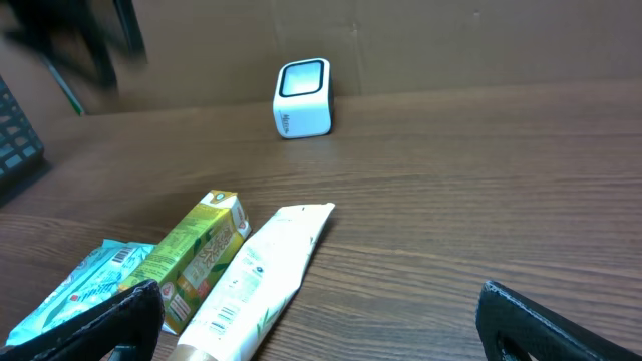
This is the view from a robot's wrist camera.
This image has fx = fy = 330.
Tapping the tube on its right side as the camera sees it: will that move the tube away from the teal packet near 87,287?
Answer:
no
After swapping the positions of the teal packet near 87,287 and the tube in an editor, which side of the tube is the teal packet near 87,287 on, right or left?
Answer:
right
